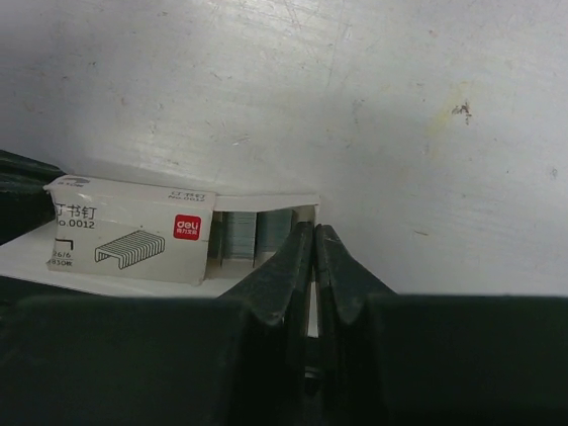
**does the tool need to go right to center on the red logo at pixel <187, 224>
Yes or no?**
No.

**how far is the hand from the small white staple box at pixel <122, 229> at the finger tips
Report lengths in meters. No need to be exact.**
Around 0.07m, I'd say.

